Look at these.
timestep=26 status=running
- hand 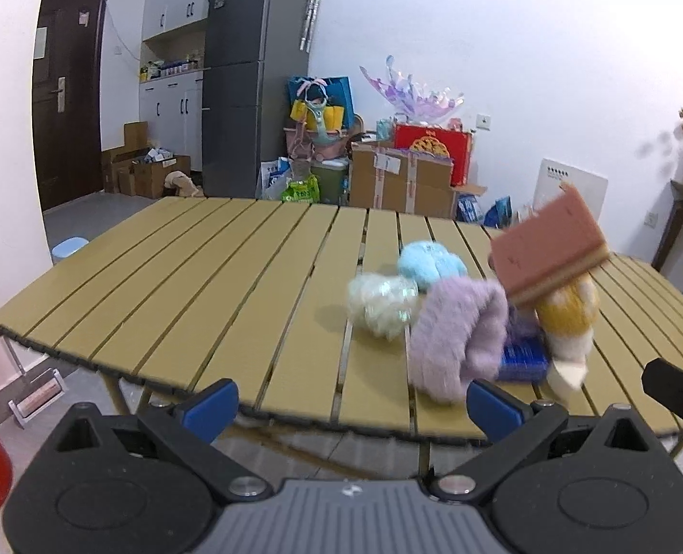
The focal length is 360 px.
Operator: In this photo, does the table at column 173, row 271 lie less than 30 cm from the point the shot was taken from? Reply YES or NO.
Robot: NO
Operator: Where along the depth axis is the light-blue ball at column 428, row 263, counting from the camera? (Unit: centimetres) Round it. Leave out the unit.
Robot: 44
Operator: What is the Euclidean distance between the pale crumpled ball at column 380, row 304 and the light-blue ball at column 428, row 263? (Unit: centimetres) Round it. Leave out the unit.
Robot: 14
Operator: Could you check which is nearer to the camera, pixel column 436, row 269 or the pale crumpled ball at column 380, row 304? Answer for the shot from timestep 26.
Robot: pale crumpled ball at column 380, row 304
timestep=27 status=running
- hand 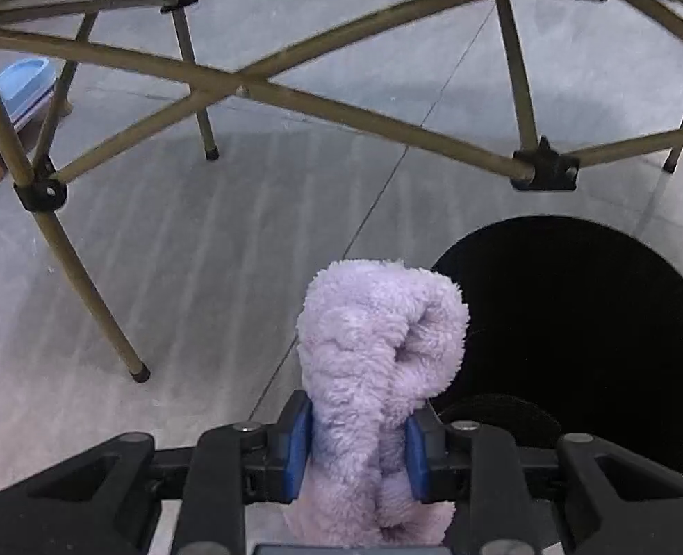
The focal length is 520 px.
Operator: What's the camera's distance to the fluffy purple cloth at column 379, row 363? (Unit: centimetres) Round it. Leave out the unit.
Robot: 13
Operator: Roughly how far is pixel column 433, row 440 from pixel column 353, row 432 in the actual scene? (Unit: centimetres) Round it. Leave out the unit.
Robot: 2
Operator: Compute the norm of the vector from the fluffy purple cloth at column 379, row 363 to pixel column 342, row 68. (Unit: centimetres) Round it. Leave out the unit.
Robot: 104
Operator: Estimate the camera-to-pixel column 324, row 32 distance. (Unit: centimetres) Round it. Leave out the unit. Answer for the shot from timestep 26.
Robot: 211
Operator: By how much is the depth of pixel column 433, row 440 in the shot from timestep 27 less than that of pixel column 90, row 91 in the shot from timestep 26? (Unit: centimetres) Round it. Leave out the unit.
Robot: 219
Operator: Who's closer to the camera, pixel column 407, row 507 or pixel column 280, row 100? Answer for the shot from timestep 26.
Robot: pixel column 407, row 507
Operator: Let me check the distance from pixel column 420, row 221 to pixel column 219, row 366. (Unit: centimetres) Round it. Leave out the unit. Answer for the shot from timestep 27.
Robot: 35
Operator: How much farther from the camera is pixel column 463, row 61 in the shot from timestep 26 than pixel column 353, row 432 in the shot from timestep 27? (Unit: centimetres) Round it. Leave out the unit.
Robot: 169
